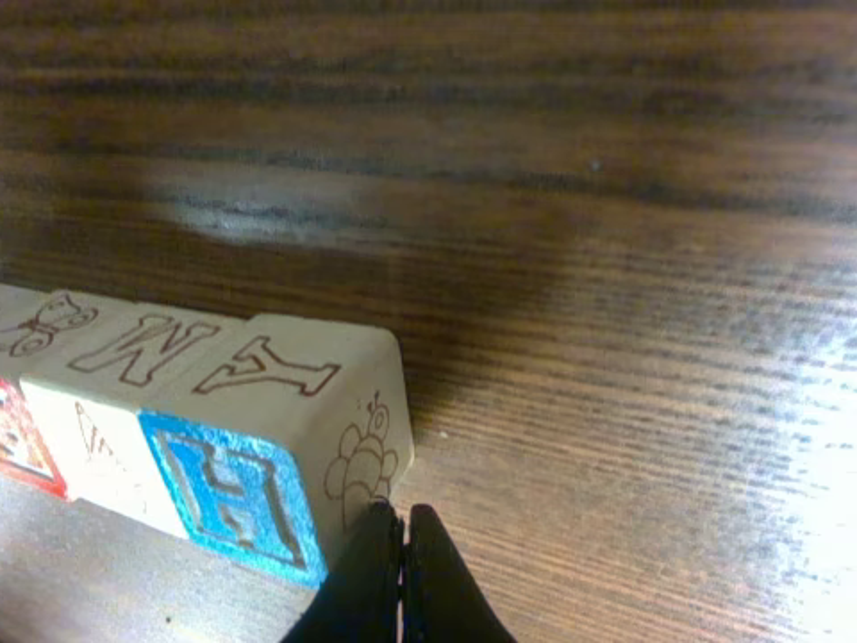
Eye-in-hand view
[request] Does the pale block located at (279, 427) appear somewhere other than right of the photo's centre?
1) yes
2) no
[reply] 1)
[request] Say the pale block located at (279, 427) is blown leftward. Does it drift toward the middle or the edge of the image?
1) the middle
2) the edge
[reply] 2)
